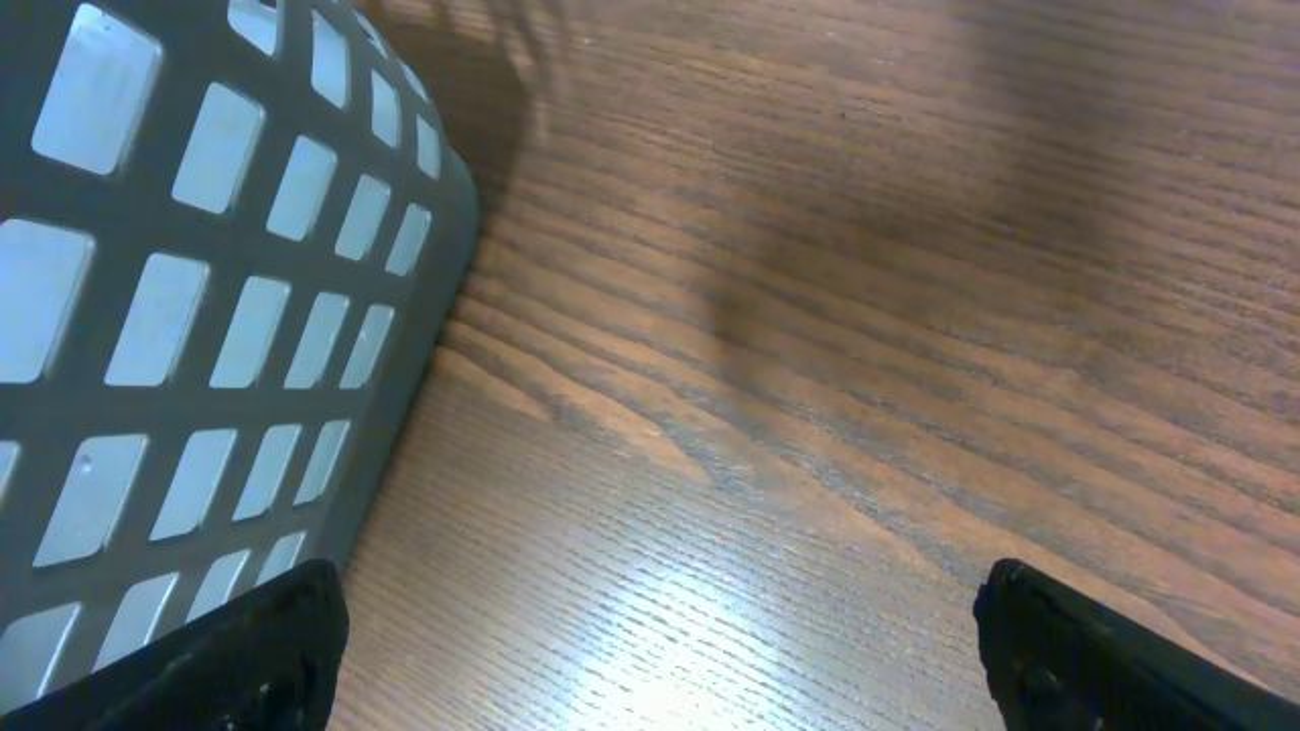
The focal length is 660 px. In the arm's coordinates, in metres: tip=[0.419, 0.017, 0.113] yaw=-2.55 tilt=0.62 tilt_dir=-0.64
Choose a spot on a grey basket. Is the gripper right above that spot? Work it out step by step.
Grey basket: at (240, 216)
Going straight down, the gripper lands at: (734, 518)
Error right in the image ≈ -0.081 m
Error up in the image ≈ 0.064 m
Image right, in the arm's axes = (cos(yaw), sin(yaw)) = (cos(-2.55), sin(-2.55)) = (-0.830, -0.558)
Image up, in the arm's axes = (-sin(yaw), cos(yaw)) = (0.558, -0.830)
Move = error right × image right + error up × image up = -0.081 × (-0.830, -0.558) + 0.064 × (0.558, -0.830) = (0.103, -0.008) m
New position = tip + move = (0.419, 0.017) + (0.103, -0.008) = (0.522, 0.009) m
Distance to move = √(0.103² + (-0.008)²) = 0.103 m
Lined up (within 0.02 m)? 0.103 ≥ 0.02, so no
